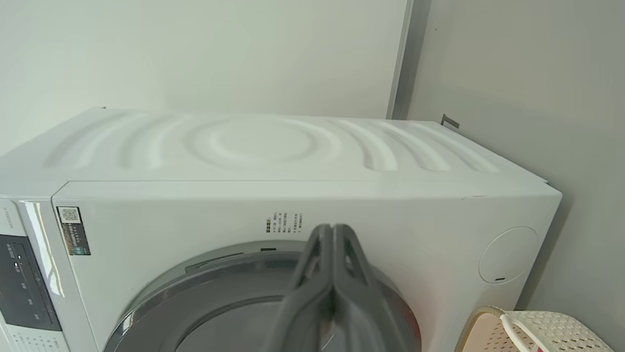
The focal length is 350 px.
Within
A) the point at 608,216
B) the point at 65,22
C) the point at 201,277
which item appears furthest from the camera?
the point at 65,22

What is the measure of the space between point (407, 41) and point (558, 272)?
651 mm

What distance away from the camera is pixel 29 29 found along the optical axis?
796 millimetres

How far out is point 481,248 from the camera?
454 mm

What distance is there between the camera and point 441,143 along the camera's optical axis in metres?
0.64

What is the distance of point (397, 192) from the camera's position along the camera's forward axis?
42.7 centimetres

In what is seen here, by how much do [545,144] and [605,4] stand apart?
207 mm

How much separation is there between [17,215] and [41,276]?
0.257ft

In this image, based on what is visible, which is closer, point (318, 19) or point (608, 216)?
point (608, 216)

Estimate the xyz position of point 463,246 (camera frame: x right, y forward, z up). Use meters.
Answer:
(0.201, 0.450, -0.093)

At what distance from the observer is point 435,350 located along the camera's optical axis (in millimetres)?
523

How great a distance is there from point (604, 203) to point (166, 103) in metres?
0.91

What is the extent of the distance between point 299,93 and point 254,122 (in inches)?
11.63

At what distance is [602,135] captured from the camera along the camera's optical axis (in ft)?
1.57

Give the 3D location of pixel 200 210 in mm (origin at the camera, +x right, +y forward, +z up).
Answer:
(-128, 392, -38)

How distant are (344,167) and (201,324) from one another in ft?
0.93

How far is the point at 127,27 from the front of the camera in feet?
2.70

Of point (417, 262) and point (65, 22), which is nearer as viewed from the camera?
point (417, 262)

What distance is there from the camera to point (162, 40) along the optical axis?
0.84 metres

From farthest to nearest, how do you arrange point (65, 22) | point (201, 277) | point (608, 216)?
point (65, 22), point (608, 216), point (201, 277)

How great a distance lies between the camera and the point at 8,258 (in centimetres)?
37.8

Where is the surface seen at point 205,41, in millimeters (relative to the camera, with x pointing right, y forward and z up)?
(-249, 856, 309)

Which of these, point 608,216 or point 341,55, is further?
point 341,55
